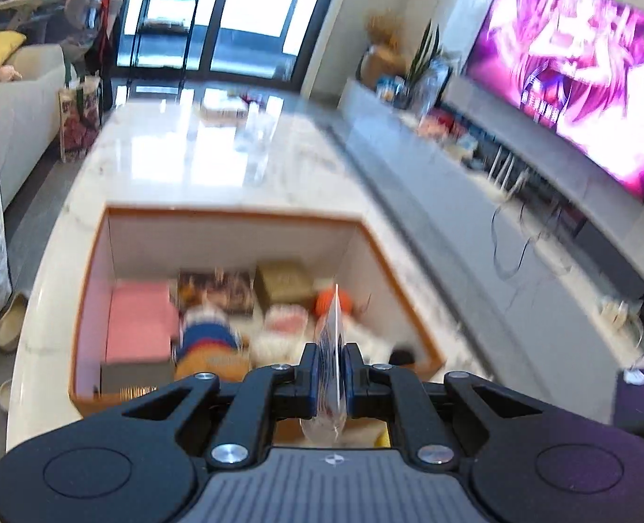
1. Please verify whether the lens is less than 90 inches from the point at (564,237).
yes
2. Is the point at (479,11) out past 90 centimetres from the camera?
yes
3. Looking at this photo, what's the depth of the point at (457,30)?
167.1 centimetres
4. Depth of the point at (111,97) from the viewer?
159.3 centimetres
